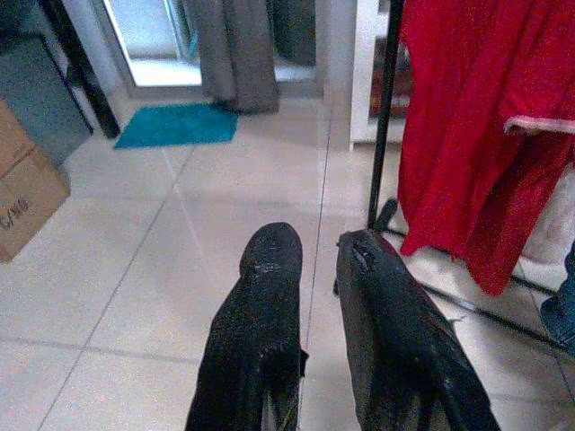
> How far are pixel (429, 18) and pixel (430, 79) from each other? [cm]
10.5 cm
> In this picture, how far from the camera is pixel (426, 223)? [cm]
Depth: 80.4 cm.
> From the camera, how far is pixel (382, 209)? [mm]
I'd estimate 1104 mm.
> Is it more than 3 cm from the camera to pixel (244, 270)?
yes
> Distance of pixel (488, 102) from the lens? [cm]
That's 55.9 cm.
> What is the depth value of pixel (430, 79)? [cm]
69.4 cm.
